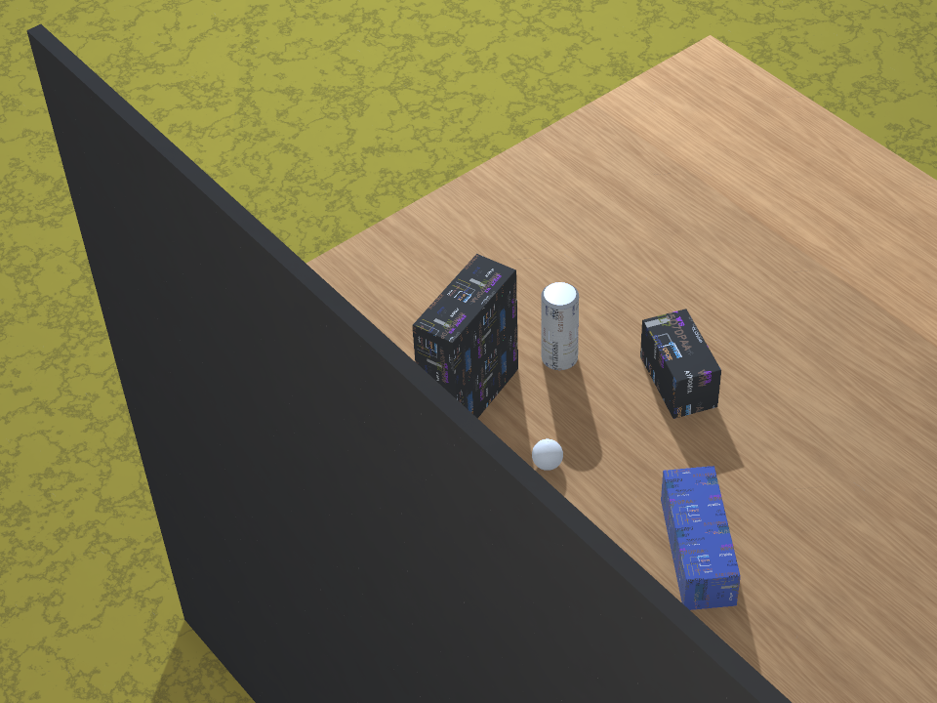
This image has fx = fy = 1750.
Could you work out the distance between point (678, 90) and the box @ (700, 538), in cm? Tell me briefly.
Just about 99 centimetres.

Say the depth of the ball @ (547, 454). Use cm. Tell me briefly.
Maybe 237 centimetres.

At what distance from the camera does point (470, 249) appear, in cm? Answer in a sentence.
It's roughly 270 centimetres from the lens.

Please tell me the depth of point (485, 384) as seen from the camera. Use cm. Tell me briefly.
244 centimetres or so.

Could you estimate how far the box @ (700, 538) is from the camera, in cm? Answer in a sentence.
It's about 223 centimetres away.

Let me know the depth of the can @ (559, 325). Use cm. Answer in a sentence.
I'd say 245 centimetres.

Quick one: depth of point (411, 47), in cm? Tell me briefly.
Close to 414 centimetres.

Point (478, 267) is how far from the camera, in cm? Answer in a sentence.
Point (478, 267) sits about 239 centimetres away.

